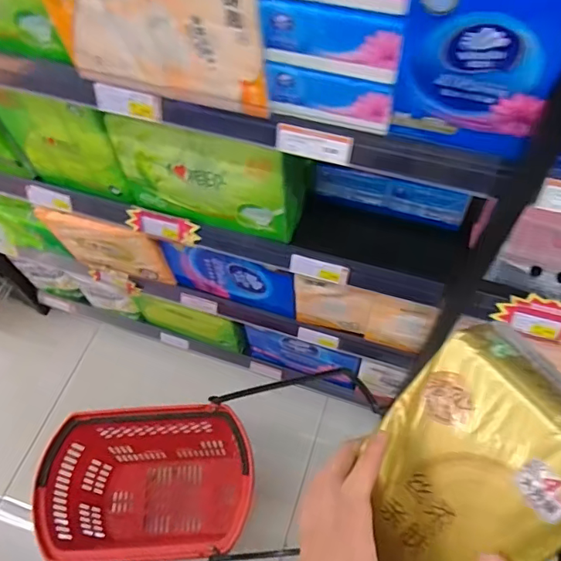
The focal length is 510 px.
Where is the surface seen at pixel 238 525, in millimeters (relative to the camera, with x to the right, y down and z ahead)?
(-87, 504, 1041)

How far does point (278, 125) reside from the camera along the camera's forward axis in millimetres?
659

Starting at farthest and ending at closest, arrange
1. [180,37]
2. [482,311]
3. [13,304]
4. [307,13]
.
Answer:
[13,304] → [482,311] → [180,37] → [307,13]

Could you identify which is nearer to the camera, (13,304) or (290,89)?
(290,89)

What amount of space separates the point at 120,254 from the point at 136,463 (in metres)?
0.579

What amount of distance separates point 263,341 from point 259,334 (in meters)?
0.023

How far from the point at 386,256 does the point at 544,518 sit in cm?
77.4

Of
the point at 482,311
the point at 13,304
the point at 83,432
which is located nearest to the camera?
the point at 482,311

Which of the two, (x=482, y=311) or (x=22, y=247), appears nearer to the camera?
(x=482, y=311)

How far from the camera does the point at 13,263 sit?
142.9cm

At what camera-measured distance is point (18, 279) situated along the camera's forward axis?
4.981ft

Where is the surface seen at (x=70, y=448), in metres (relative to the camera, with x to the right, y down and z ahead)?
(-0.493, 0.395, 1.186)

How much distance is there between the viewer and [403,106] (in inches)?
22.67

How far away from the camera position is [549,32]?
44.0cm

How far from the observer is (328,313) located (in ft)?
3.574

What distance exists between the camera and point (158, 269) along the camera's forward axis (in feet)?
3.837

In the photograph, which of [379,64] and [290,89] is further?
[290,89]

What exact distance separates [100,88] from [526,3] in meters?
0.537

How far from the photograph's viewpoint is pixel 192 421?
124.7cm

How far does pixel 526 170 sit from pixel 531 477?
0.376 meters

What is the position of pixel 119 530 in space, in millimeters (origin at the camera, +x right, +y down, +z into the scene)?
(-424, 658, 1330)

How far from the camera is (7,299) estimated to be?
5.100 feet

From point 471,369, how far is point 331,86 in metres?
0.378
